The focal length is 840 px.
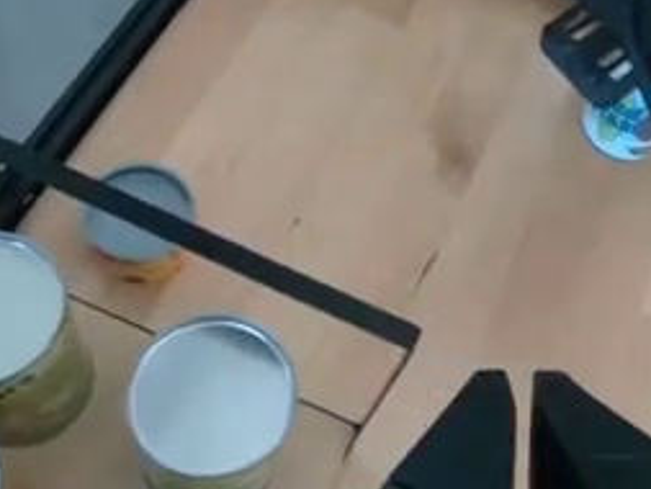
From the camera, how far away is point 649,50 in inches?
15.67

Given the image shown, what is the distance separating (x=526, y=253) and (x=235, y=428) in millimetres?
282

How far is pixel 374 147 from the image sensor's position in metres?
0.577

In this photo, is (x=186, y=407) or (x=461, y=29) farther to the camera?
(x=461, y=29)

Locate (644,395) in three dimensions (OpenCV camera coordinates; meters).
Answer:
(0.205, 0.097, 0.515)

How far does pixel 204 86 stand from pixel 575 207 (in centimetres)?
26.9

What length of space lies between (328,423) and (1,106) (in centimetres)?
120.3

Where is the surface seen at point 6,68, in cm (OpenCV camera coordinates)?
(-53.7, -30.0, 150.0)

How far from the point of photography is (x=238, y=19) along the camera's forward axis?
61.3 centimetres

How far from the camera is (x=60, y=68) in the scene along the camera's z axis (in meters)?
1.513

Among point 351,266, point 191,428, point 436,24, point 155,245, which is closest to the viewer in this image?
point 191,428

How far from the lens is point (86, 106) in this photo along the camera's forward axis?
0.558 m

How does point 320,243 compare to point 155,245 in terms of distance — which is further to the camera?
point 320,243

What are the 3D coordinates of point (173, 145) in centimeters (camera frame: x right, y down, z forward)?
(-9.6, -6.4, 55.8)

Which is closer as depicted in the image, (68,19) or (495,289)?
(495,289)

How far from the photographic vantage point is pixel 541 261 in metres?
0.551

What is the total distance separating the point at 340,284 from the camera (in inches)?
20.70

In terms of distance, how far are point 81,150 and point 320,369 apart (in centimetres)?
20.7

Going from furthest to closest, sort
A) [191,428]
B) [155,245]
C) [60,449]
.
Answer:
[155,245]
[60,449]
[191,428]

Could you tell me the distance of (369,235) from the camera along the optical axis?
0.544 meters

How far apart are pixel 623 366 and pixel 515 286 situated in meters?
0.087

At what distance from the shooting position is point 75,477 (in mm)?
414

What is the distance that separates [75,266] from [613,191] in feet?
1.196
